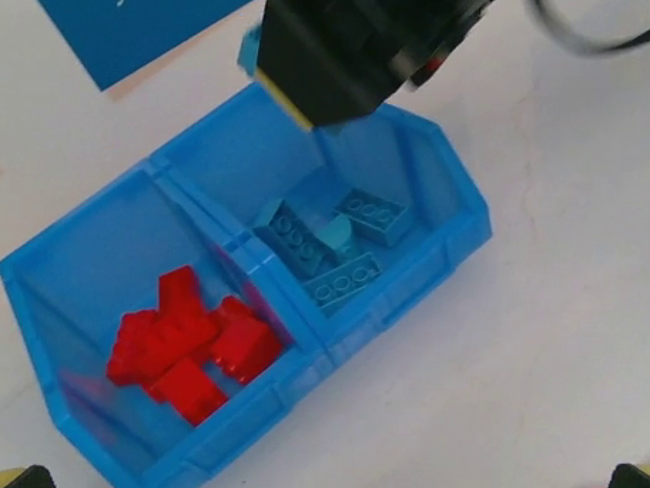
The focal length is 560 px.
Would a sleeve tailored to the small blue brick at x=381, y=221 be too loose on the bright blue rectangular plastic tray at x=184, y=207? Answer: No
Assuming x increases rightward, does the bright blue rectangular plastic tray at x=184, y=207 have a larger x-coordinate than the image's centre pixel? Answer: No
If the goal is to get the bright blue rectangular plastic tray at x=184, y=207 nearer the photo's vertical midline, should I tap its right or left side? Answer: Left
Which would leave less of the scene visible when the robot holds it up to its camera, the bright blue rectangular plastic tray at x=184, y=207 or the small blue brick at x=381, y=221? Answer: The bright blue rectangular plastic tray
